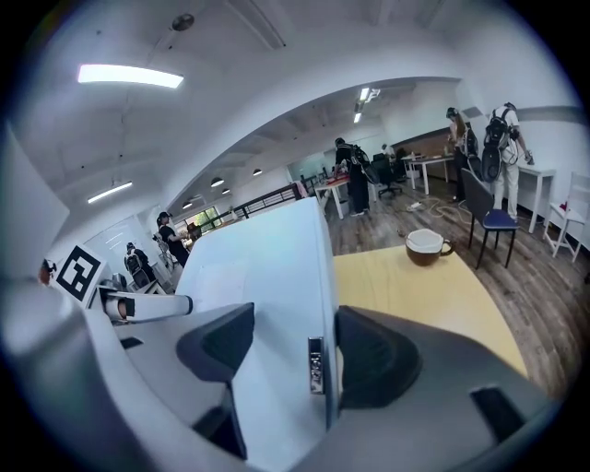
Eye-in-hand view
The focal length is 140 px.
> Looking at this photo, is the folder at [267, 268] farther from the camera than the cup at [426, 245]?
no
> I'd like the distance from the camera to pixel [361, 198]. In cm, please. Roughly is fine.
262cm
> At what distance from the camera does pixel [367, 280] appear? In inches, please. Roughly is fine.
14in
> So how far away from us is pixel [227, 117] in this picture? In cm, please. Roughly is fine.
203cm
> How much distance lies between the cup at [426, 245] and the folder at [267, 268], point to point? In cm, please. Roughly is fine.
40cm
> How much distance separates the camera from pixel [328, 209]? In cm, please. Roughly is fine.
381cm
